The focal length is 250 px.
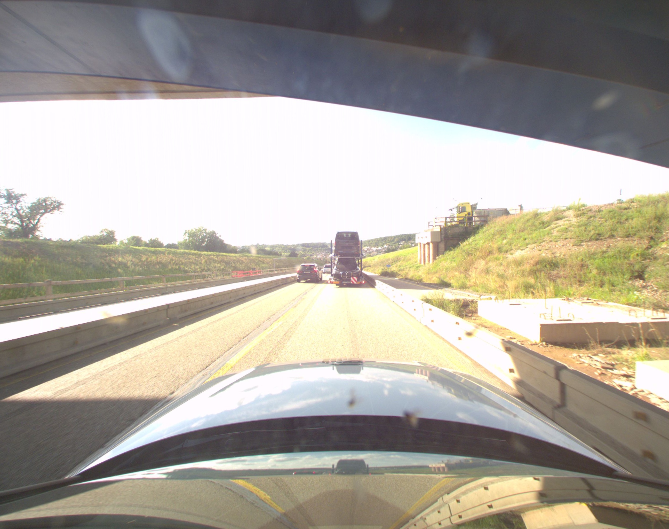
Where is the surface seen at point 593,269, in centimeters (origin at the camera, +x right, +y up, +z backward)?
(1265, -30, -1245)

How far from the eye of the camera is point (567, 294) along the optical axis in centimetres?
1052

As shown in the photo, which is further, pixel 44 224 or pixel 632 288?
pixel 44 224

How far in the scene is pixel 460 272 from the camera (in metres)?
17.5

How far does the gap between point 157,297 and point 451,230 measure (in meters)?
28.7

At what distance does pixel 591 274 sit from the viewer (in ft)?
39.9

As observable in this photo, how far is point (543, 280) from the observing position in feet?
40.9

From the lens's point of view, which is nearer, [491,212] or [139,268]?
[491,212]

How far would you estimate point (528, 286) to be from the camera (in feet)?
38.4

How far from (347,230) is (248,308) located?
32.5 ft

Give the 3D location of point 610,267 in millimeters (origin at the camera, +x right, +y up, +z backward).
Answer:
(13078, -236, -12090)

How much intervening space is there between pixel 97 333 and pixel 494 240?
26.0 m

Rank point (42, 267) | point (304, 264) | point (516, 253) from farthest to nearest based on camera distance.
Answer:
point (42, 267) > point (304, 264) > point (516, 253)

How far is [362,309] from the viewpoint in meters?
8.27

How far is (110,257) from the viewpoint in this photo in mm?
51517

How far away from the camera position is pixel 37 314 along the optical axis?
31.3 ft

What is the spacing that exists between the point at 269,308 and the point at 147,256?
70329 mm

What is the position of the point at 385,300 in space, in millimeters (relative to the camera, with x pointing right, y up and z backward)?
(1941, -1519, -10426)

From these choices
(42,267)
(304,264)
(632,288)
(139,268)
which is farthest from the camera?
(139,268)

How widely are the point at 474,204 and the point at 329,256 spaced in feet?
76.7

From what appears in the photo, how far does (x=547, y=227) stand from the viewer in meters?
18.2

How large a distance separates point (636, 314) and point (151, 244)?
3913 inches

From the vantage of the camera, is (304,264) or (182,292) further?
(304,264)
